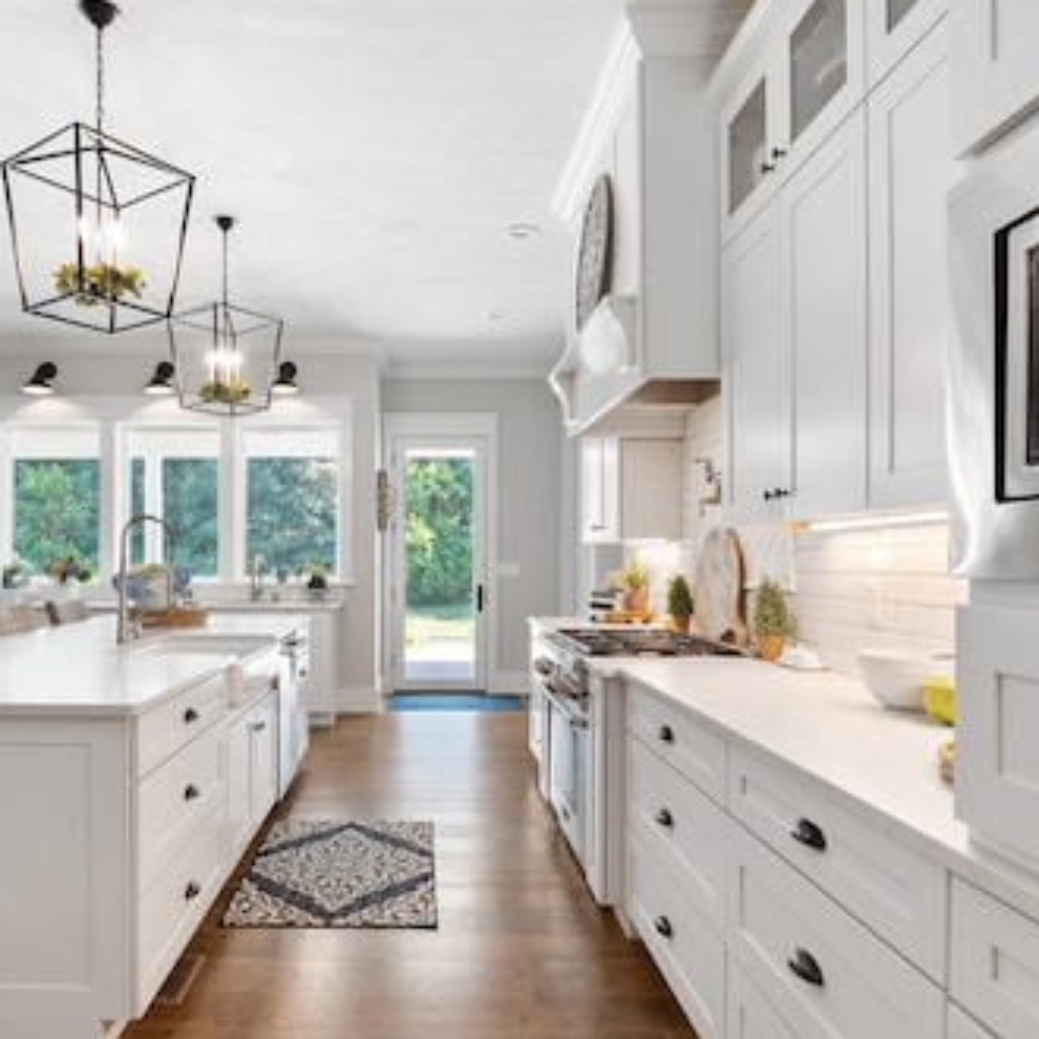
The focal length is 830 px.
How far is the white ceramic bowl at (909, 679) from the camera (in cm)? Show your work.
Edge pixels: (858, 669), (954, 669)
Actual size ≈ 21.1 cm
Size in pixels = 954 - 858 = 96 px
Depth = focal length · actual size / size in pixels = 830 · 21.1 / 96 = 182.4 cm
